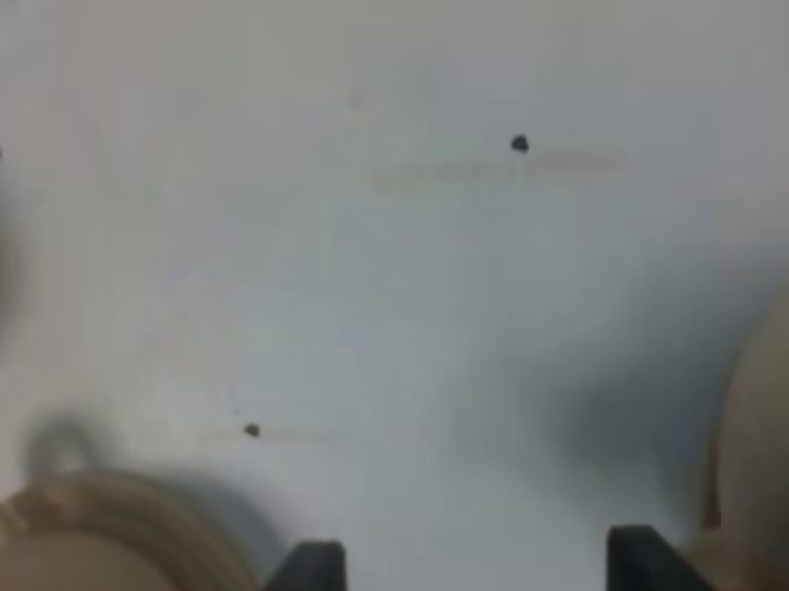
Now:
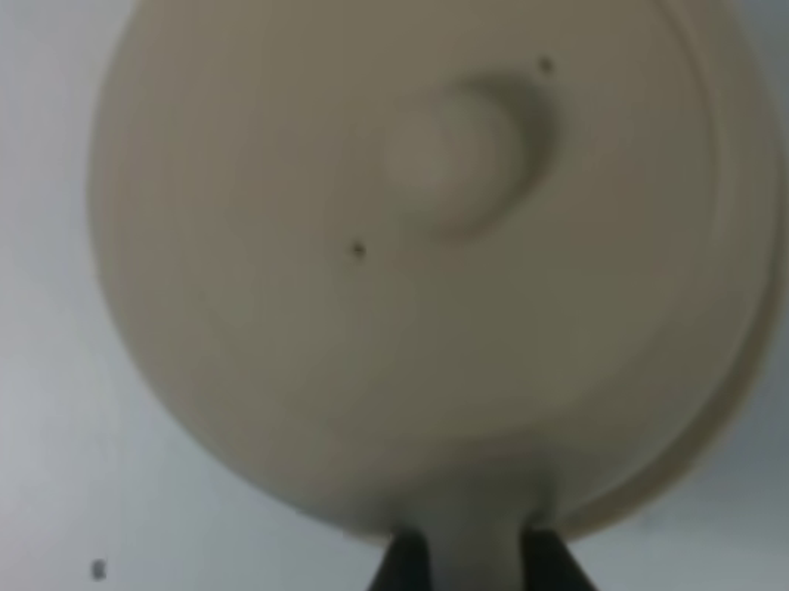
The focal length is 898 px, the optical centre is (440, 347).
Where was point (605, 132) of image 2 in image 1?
out of view
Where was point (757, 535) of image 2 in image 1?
out of view
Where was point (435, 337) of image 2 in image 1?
out of view
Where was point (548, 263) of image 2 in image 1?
out of view
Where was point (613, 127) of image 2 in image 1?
out of view
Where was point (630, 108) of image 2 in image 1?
out of view
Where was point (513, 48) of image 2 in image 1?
out of view
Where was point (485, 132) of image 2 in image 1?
out of view
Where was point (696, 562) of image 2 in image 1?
out of view
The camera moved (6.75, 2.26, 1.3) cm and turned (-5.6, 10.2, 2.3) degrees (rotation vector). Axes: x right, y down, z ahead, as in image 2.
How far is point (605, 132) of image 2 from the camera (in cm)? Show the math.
Match in image 1: out of view, so can't triangulate
Depth by eye ≈ 14.4 cm
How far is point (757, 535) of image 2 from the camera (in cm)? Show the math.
Match in image 1: out of view, so can't triangulate
Depth by eye ≈ 17.2 cm
